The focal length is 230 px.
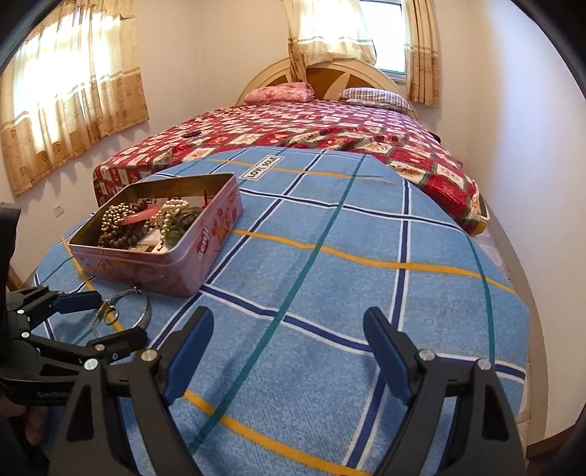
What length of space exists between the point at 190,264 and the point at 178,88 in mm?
2724

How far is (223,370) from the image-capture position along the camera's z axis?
12.5cm

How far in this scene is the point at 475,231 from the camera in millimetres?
339

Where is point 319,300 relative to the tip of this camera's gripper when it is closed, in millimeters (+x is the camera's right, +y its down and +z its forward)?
(23, 0, 30)

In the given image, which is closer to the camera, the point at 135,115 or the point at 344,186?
the point at 344,186

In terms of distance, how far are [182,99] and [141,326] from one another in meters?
2.77

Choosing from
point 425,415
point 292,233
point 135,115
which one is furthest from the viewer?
point 135,115

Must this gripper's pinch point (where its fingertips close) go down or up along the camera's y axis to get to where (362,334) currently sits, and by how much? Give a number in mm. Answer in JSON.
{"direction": "down", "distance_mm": 19}

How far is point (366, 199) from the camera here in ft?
0.85

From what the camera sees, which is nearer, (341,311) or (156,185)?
(341,311)

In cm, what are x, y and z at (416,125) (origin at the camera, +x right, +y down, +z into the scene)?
(78.4, -74.6, 102.2)

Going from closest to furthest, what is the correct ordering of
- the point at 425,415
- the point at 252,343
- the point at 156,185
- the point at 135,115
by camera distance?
the point at 425,415 < the point at 252,343 < the point at 156,185 < the point at 135,115

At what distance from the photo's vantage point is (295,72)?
1.74m

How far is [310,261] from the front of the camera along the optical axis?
191mm

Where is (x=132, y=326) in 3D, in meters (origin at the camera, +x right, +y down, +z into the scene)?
(-0.132, 0.066, 0.151)

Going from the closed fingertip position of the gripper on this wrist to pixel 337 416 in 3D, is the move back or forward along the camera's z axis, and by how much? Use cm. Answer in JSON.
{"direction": "back", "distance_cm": 3.5}

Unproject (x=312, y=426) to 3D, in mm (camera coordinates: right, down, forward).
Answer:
(14, 93, 91)

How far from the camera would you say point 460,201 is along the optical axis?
0.33 metres

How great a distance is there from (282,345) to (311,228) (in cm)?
12.7

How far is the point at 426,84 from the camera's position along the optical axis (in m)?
1.31

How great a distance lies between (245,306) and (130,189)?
0.28m

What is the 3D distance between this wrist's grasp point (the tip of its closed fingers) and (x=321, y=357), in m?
0.04

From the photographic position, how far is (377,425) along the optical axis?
0.08m

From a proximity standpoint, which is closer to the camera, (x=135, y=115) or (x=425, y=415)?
(x=425, y=415)

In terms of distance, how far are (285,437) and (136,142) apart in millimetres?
2460

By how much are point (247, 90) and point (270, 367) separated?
107.32 inches

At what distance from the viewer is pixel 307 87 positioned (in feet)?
5.83
